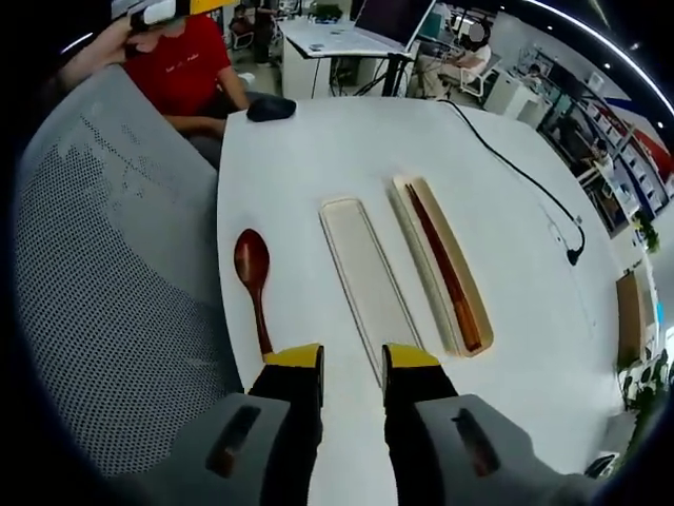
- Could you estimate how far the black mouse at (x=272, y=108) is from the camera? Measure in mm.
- 353 millimetres
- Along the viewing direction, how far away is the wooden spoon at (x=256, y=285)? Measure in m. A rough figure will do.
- 0.21 metres
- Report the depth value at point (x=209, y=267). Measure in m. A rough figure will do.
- 0.23 metres
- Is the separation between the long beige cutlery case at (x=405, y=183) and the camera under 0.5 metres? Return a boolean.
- true
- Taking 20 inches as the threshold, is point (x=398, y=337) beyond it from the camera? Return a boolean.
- false
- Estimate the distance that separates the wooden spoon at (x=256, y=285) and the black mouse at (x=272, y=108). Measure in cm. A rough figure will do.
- 34 centimetres
